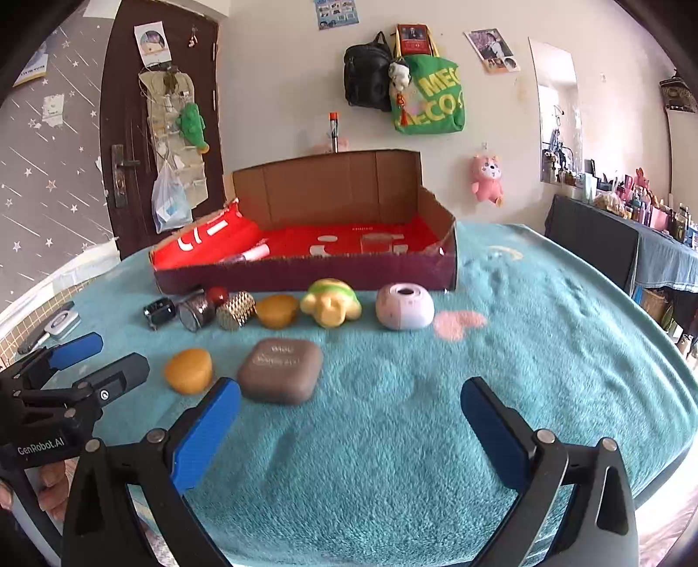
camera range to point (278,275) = 255 mm
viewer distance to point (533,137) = 906 mm
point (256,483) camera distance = 100 mm
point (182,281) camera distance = 273 mm
